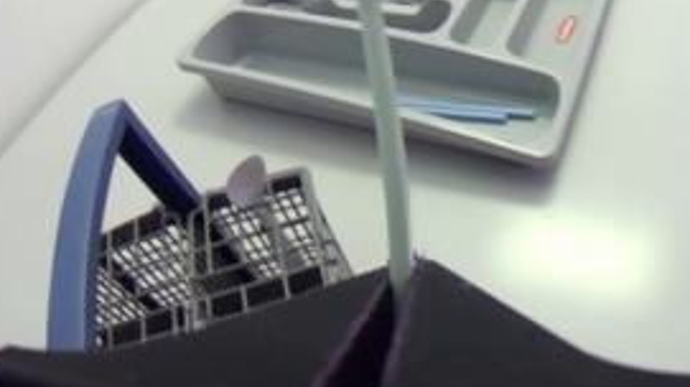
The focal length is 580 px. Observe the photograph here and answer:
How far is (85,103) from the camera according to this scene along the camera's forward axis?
2.093 feet

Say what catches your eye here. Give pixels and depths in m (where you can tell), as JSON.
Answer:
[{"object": "drawer organizer", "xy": [525, 67], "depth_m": 0.432}, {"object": "cutlery basket", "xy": [220, 260], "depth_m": 0.305}, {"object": "green spoon", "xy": [375, 42]}, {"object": "metal spoon", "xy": [248, 179], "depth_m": 0.302}]

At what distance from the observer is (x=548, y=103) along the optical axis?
43.7 centimetres

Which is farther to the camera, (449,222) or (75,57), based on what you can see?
(75,57)

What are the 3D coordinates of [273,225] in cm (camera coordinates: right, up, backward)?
(-3.9, -1.8, -31.4)

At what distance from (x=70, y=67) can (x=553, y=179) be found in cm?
62.1

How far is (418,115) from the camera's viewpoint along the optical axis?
1.384 ft

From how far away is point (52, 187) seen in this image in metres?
0.561

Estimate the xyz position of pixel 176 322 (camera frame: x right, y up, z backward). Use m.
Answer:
(-0.085, -0.065, -0.279)

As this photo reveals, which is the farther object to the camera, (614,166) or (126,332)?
(614,166)

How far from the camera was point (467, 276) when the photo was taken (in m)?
0.383

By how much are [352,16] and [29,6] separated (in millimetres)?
414

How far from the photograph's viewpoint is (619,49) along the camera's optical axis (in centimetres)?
46.8

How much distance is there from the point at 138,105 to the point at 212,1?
0.187 metres

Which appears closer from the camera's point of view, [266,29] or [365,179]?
[365,179]

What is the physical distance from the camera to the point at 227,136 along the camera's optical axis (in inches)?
20.95

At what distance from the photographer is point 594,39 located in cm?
44.8

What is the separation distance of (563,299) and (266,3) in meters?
0.433
